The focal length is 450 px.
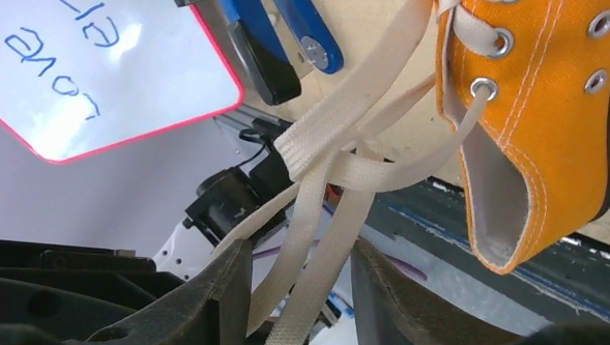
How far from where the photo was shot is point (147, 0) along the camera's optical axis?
425 mm

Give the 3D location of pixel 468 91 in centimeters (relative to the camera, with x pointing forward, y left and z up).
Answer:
(15.0, -5.4, 2.6)

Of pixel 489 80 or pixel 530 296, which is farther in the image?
pixel 530 296

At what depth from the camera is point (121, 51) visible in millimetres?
465

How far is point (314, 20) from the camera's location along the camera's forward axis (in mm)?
321

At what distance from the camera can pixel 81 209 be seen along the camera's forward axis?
0.698 m

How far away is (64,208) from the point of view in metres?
0.685

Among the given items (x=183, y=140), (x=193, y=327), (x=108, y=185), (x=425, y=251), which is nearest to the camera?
(x=193, y=327)

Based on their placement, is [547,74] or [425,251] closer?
[547,74]

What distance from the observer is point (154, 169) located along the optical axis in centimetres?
74.8

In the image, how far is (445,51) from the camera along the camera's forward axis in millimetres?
147

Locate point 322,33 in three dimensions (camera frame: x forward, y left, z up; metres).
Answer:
(0.325, -0.012, 0.098)

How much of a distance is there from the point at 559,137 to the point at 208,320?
0.133 meters

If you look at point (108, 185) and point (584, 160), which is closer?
point (584, 160)

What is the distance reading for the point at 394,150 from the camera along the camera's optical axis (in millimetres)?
373

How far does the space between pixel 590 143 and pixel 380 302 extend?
0.380 feet

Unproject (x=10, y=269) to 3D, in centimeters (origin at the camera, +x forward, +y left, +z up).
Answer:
(14.0, 9.3, -3.1)

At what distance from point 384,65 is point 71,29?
1.393ft

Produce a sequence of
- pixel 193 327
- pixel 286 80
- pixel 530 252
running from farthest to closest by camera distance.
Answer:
pixel 286 80 > pixel 530 252 > pixel 193 327

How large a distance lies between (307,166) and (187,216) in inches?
14.75

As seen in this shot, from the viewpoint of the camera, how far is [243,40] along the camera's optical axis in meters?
0.309

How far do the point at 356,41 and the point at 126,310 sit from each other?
233 millimetres
